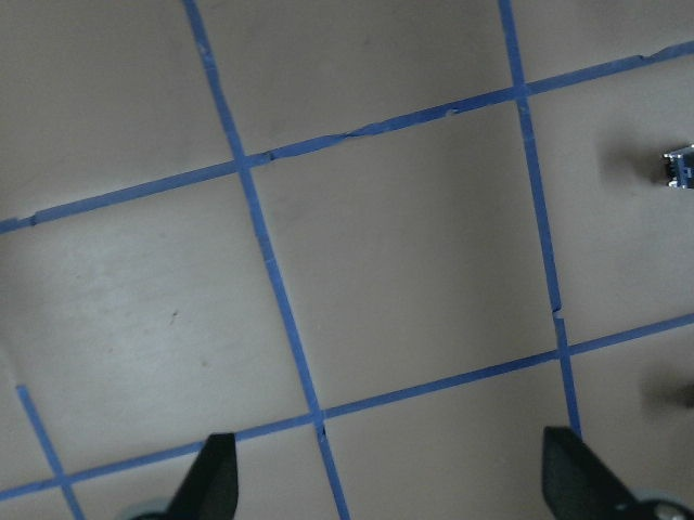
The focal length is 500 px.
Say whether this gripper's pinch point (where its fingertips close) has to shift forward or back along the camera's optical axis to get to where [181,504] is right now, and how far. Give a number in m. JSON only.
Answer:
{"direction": "back", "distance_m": 0.050}

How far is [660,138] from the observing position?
43.2 centimetres

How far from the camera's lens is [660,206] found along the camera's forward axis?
17.54 inches

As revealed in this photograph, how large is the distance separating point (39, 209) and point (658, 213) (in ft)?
1.743

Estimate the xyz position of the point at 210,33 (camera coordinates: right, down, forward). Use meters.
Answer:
(-0.108, -0.177, 0.392)

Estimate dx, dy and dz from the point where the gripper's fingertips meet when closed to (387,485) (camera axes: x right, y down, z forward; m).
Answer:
(0.026, 0.164, 0.334)

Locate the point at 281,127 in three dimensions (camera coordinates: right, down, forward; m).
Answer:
(-0.055, -0.108, 0.412)

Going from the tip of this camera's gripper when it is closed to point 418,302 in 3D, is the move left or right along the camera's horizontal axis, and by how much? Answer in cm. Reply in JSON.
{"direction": "right", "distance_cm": 5.0}

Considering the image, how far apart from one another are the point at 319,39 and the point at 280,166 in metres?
0.104

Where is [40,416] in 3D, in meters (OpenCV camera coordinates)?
(-0.280, 0.142, 0.456)

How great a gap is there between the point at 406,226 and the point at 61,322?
0.311m

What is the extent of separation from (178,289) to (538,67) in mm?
355

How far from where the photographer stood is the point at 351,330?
456mm

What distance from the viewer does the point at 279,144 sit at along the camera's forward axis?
0.415m

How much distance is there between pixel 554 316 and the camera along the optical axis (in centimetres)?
46.4

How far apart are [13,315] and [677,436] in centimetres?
63.4

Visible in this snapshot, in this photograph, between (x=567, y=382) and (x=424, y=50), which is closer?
(x=424, y=50)

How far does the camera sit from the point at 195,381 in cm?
45.7

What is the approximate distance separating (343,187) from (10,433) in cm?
37.7

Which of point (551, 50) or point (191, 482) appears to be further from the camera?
point (551, 50)

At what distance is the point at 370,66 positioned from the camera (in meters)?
0.405

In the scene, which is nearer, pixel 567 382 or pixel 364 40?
pixel 364 40

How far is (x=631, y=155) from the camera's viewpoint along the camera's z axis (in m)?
0.434

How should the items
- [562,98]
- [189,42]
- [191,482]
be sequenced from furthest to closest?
[562,98]
[189,42]
[191,482]

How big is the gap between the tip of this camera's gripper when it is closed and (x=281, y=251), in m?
0.291

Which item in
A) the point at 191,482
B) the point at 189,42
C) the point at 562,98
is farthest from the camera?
the point at 562,98

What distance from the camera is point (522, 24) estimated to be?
1.327 feet
